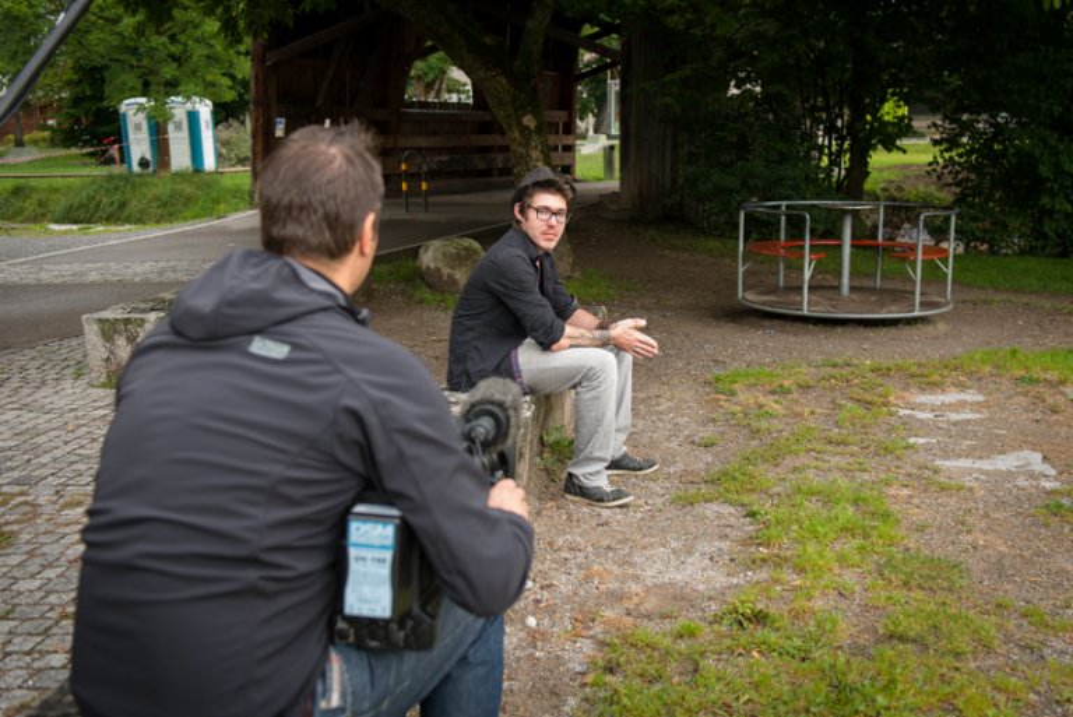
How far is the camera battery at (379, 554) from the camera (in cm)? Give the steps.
Edges: (379, 504), (372, 619)
Actual size ≈ 19.1 cm
Size in pixels = sqrt((379 - 372)^2 + (619 - 504)^2) = 115 px
Focal length ≈ 1180 px
Distance = focal length * actual size / size in pixels = 1180 * 19.1 / 115 = 196.0 cm
